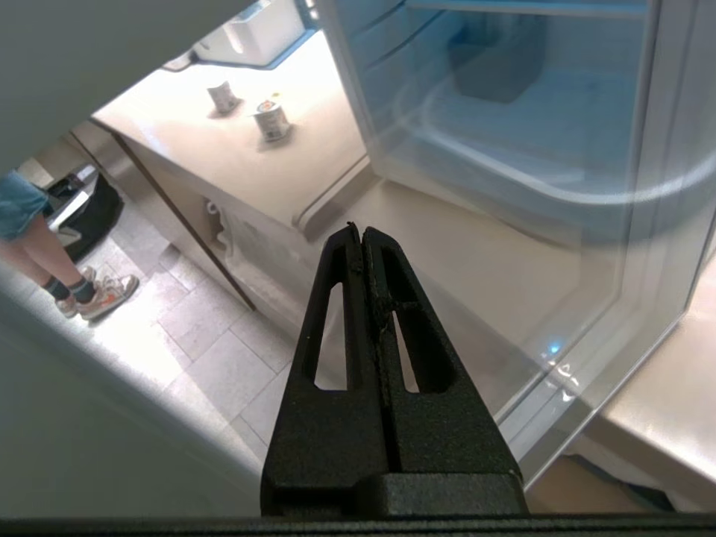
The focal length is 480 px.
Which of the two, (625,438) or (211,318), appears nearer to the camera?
(625,438)

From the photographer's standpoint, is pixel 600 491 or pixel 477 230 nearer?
pixel 477 230

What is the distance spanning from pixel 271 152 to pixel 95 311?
153.0cm

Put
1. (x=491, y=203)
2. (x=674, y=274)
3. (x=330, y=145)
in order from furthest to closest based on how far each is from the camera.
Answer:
(x=330, y=145), (x=491, y=203), (x=674, y=274)

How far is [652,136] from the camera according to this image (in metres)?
0.307

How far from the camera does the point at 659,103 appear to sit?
0.950 ft

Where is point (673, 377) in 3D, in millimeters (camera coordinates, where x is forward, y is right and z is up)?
(412, 255, -88)

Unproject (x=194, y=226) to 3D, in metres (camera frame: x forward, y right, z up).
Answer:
(1.454, -0.501, 0.129)

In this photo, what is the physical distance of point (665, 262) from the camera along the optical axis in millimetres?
381

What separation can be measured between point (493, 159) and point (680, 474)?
0.341 metres

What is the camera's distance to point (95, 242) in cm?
240.1

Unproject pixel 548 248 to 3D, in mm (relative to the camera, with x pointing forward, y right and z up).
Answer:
(521, 197, 21)

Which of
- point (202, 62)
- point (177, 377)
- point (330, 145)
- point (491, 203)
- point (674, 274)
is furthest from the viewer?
point (177, 377)

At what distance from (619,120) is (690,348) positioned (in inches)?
9.66

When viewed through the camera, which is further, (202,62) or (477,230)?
(202,62)

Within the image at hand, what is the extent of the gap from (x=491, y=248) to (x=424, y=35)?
264mm

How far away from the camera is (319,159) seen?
766 mm

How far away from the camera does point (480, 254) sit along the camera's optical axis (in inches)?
21.51

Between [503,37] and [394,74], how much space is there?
0.139m

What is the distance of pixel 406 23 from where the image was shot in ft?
1.823

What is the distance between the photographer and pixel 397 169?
627mm

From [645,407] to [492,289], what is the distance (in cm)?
16.9

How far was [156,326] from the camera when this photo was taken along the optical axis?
79.26 inches
